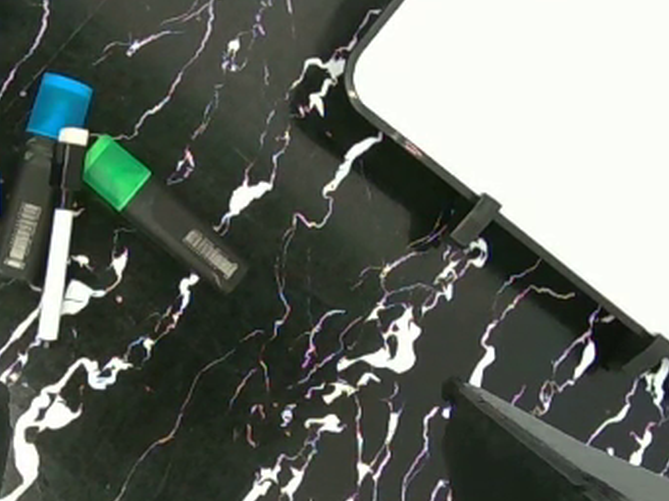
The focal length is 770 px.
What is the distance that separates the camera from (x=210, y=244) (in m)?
0.406

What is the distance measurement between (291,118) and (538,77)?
13.3cm

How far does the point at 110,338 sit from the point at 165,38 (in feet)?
0.550

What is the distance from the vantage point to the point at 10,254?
1.210 feet

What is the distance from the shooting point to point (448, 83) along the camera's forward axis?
422mm

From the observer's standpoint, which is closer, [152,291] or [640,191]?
[152,291]

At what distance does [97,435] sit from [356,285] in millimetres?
169

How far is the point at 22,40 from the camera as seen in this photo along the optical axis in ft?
1.288

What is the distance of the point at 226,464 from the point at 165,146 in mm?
178

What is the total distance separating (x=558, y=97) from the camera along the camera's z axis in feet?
1.406

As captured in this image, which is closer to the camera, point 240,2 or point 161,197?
point 161,197

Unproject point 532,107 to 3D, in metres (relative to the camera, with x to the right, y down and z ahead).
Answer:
(0.103, -0.075, 0.430)

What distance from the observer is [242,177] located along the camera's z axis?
432 millimetres

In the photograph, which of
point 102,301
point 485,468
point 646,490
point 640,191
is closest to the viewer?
point 646,490

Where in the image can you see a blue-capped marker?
(50, 156)

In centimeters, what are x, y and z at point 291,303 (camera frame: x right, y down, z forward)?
(-2.5, 3.0, 43.7)

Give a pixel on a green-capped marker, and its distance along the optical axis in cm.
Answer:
[152, 205], 39.6 cm

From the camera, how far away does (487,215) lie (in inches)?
17.56

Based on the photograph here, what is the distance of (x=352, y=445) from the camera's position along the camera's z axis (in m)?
0.443
